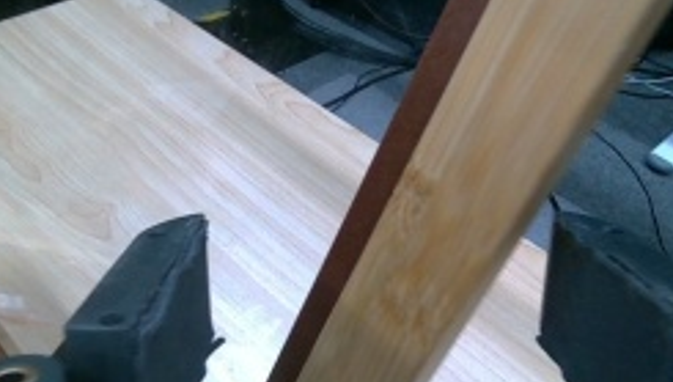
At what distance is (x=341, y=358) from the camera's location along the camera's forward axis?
0.333ft

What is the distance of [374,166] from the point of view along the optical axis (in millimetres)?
94

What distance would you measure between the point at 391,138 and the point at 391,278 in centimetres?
2.2

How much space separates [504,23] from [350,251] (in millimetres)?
42

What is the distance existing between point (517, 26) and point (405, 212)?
0.101ft

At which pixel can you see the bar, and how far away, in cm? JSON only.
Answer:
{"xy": [429, 223], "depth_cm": 8.9}

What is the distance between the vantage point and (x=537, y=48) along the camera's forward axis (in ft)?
0.26

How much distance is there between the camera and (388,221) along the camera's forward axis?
3.69 inches

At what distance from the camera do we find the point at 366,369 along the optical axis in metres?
0.10

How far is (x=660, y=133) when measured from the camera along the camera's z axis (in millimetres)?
1590

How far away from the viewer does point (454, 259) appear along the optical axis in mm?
88

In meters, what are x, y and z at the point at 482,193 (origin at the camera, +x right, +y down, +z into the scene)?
(0.020, 0.000, 0.084)

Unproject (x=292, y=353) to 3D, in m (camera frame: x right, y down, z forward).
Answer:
(-0.008, 0.030, 0.108)

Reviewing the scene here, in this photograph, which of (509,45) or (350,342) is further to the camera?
(350,342)

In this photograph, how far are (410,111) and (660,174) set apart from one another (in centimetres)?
158.3

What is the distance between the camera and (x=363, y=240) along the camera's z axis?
0.317 ft

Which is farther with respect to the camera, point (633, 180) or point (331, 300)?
point (633, 180)

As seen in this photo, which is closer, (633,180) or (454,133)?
(454,133)
